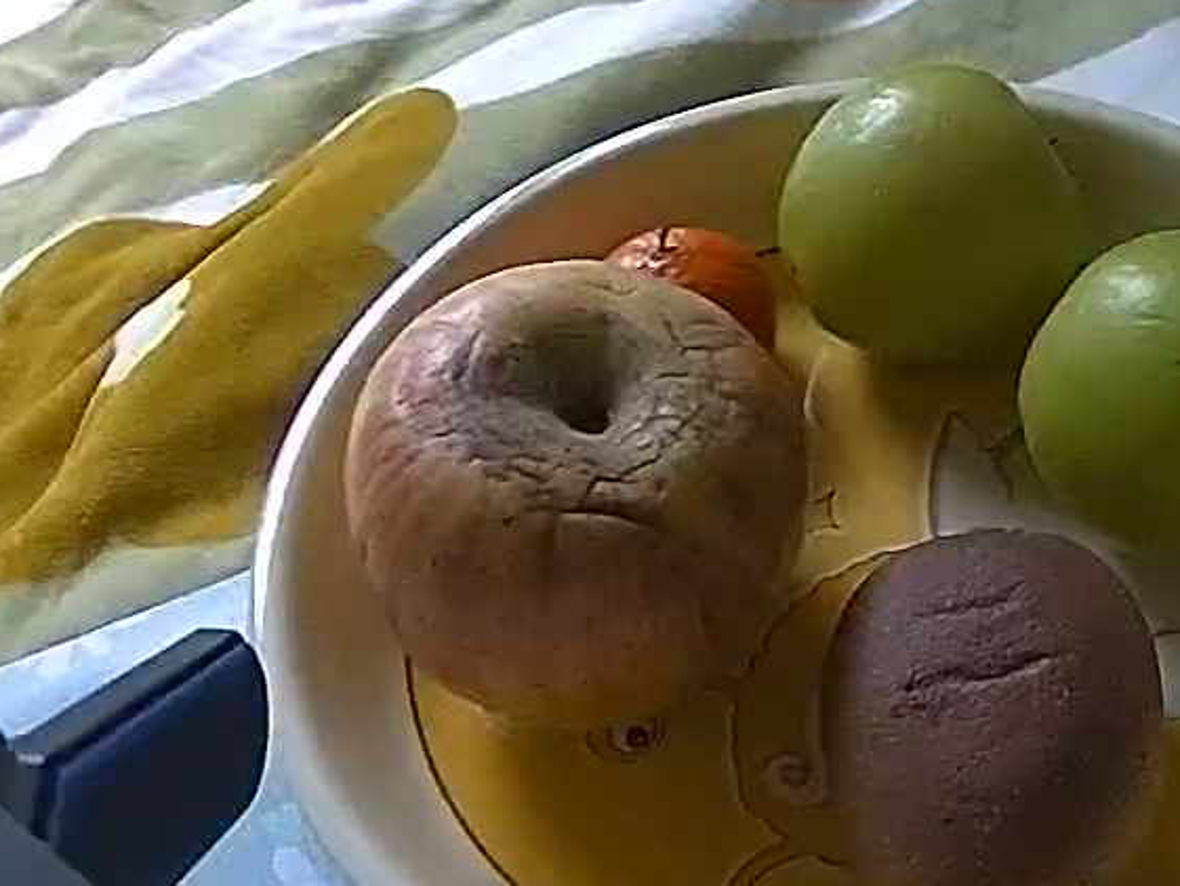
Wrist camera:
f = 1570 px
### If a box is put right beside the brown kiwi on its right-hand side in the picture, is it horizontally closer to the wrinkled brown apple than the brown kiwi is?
no

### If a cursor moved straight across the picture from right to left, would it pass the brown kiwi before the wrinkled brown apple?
yes

